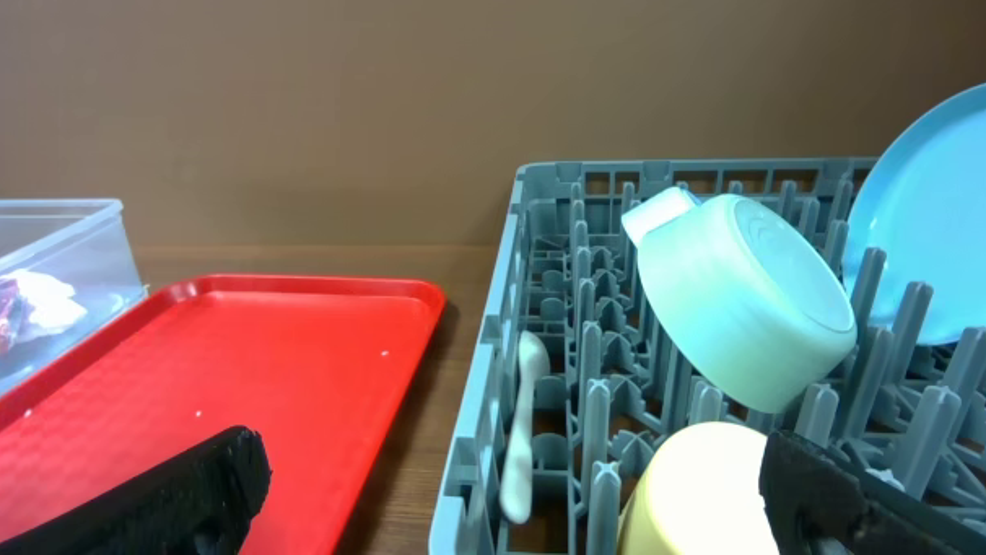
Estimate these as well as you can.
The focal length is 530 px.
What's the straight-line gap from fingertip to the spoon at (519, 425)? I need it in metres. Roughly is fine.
The spoon at (519, 425) lies roughly 0.23 m from the fingertips.

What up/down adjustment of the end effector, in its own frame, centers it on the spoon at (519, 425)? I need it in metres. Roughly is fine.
The up/down offset of the spoon at (519, 425) from the tool axis, in the gripper's own frame, is 0.15 m down.

